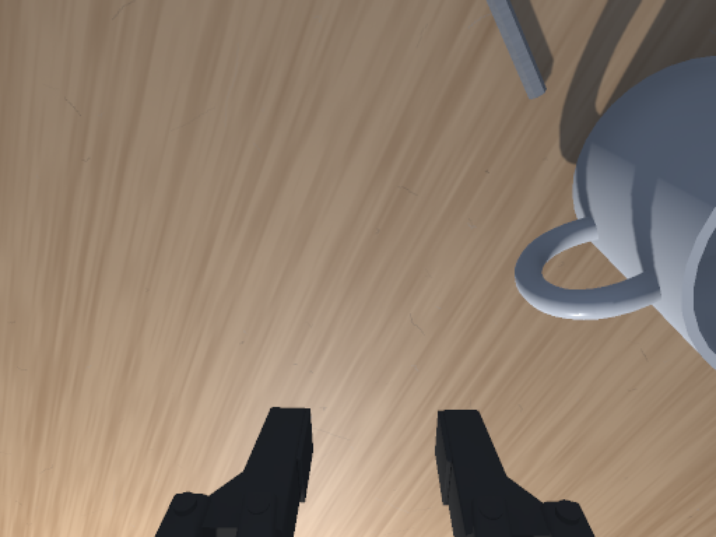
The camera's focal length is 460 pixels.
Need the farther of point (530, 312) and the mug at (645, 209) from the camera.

point (530, 312)

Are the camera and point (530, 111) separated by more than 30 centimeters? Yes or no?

no

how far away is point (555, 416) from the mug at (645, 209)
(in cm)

15.5 centimeters

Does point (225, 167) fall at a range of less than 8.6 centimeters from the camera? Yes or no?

no

